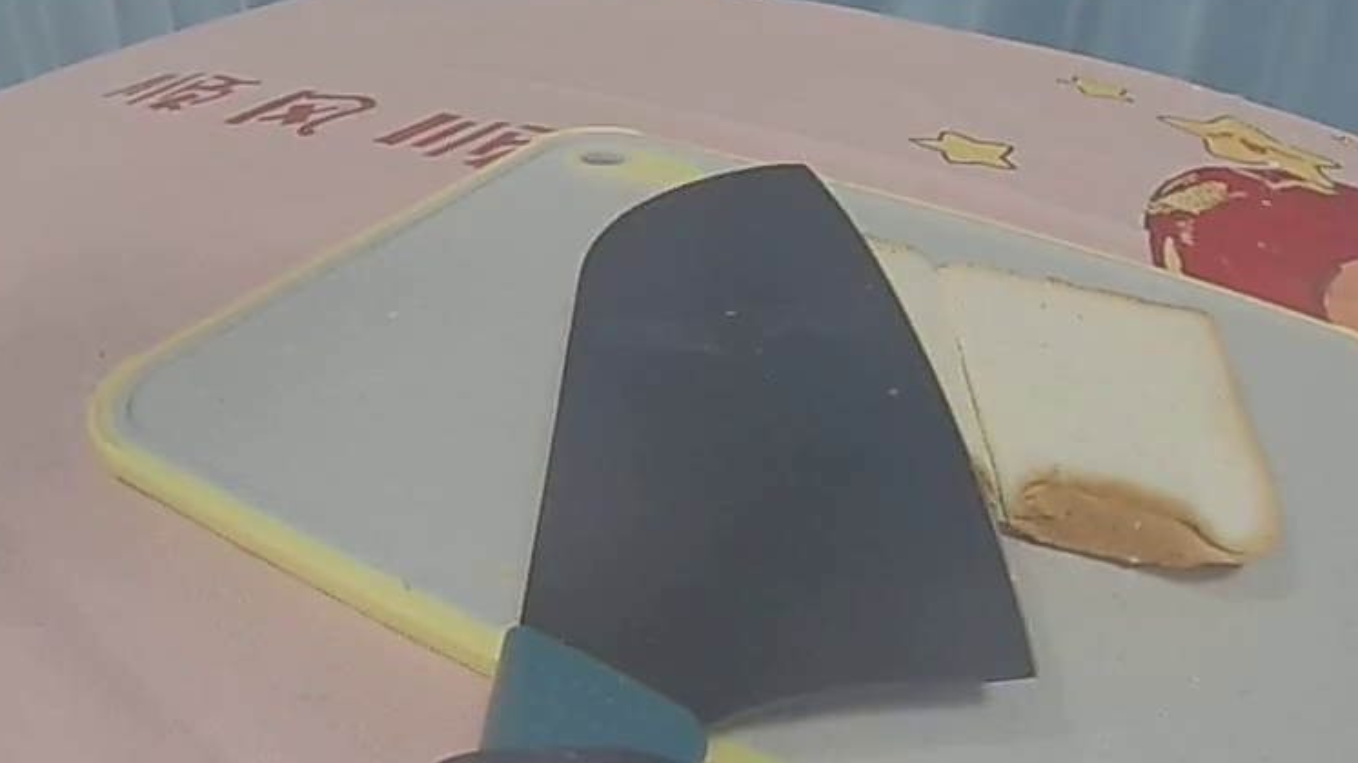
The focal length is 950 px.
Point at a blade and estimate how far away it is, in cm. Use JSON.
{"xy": [760, 525], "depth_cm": 13.3}
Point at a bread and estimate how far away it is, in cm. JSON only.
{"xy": [1111, 417], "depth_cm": 15.2}
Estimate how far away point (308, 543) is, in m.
0.15
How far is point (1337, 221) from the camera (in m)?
0.28
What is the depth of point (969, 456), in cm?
14.5
